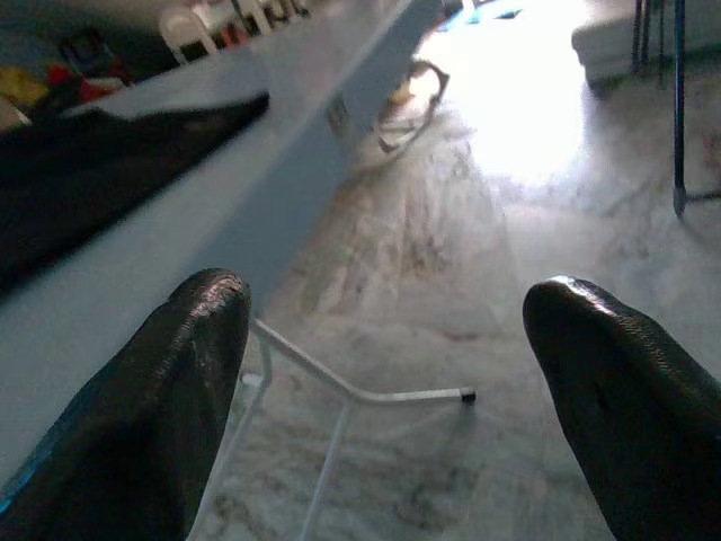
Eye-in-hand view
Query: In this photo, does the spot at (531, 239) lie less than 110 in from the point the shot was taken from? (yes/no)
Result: yes
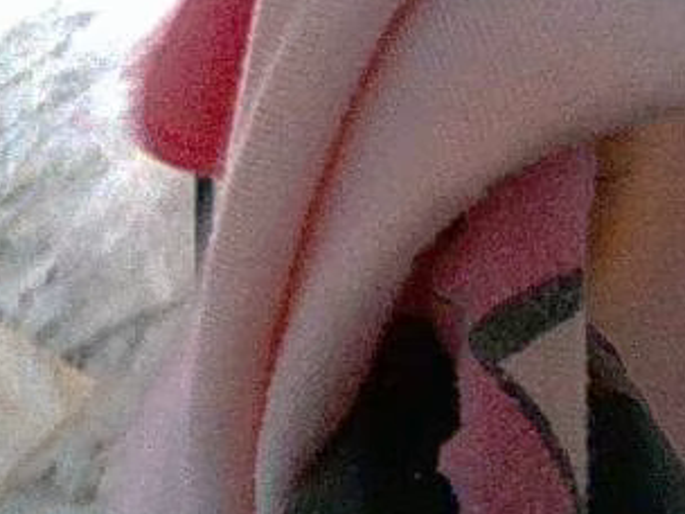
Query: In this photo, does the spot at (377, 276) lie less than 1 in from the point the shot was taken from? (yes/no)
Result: no
